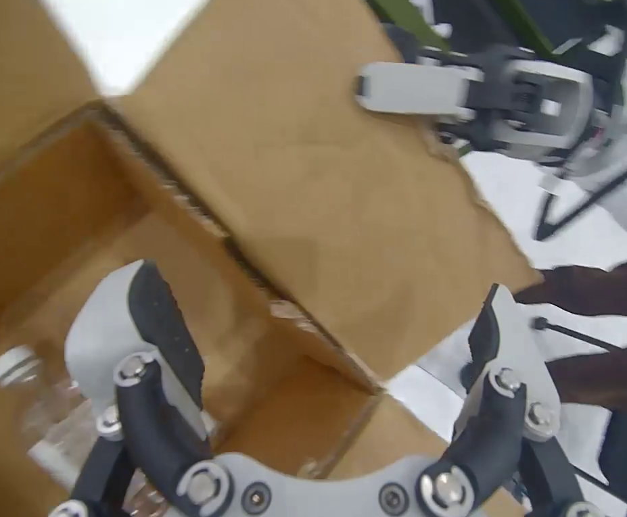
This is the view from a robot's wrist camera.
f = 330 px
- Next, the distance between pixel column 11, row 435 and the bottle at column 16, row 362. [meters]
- ~0.069 meters
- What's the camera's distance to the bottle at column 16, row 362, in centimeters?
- ~25.4 centimeters
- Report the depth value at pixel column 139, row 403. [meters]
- ~0.070 meters
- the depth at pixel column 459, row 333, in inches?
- ~46.1 inches
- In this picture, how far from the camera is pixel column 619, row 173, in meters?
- ~0.203 meters
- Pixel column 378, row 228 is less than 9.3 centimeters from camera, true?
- No
